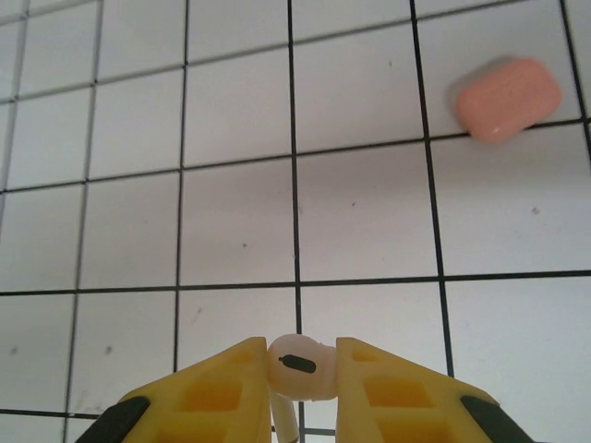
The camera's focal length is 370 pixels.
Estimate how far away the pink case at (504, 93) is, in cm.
25.0
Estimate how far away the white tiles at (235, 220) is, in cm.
29.7
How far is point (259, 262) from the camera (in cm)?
28.0
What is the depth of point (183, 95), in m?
0.33
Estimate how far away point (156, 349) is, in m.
0.29
